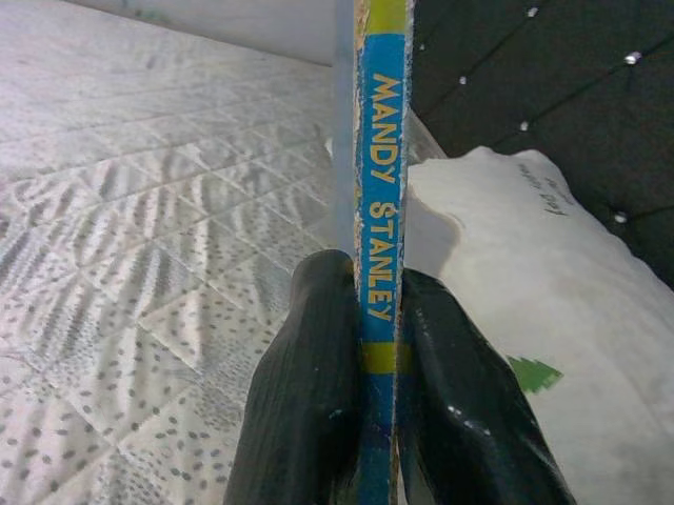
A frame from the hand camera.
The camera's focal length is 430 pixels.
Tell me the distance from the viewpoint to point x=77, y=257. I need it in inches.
19.2
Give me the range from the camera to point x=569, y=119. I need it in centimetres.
73.6
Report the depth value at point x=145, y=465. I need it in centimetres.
35.2
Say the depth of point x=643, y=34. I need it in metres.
0.627
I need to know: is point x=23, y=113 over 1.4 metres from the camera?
No
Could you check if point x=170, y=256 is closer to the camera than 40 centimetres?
No
